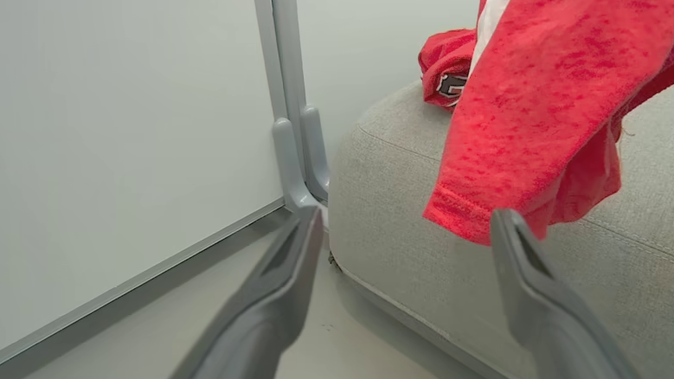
How far is the spot at pixel (427, 254) from me, looking through this camera? Answer in a sentence. Answer: The spot at pixel (427, 254) sits about 493 millimetres away.
By how much does the camera's distance to the spot at pixel (304, 354) exceed its distance to the spot at pixel (464, 182)? Tell me briefly. Answer: Close to 454 millimetres.
distance camera the spot at pixel (519, 152)
Tell me briefly. Answer: Estimated at 196 millimetres.
